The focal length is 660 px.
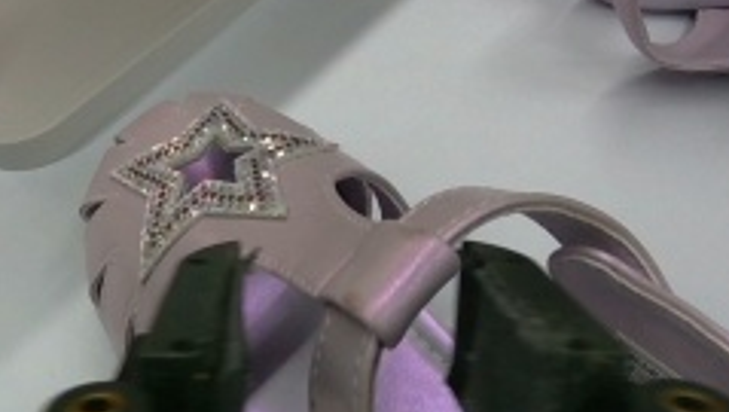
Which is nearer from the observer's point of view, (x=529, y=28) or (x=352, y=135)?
(x=352, y=135)

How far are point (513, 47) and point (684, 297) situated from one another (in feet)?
0.328

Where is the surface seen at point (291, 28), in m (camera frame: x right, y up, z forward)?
(-0.027, 0.063, 0.241)

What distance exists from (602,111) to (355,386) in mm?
152

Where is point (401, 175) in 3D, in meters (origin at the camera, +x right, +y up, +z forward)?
(0.010, 0.009, 0.197)

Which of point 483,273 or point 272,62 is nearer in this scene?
point 483,273

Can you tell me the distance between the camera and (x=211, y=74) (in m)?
0.228

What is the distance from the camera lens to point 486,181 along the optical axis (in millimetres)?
194

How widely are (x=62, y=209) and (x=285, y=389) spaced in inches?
3.81

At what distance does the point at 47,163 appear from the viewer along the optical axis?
8.09 inches

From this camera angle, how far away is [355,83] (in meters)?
0.221

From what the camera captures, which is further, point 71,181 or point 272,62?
point 272,62

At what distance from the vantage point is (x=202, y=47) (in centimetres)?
23.7

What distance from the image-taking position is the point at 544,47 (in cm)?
22.8

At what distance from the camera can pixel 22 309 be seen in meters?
0.173

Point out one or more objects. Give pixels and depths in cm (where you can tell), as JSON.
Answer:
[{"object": "star", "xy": [215, 181]}, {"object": "instep strap", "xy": [401, 282], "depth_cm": 8.7}]

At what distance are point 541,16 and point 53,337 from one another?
0.187 metres

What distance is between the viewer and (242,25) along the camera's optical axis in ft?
0.798
